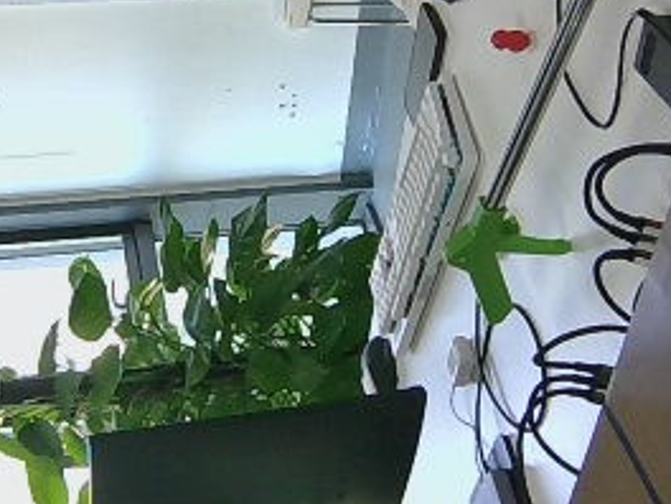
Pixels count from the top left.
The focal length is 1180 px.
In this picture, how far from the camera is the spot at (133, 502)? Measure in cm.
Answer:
111.6 cm
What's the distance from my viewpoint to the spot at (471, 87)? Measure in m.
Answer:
1.300 m
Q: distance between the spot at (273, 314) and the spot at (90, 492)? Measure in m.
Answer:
2.078 m
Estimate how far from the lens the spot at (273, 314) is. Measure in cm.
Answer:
316.8 cm
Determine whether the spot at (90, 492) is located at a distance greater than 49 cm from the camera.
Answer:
yep
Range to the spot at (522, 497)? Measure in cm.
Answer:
125.4 cm
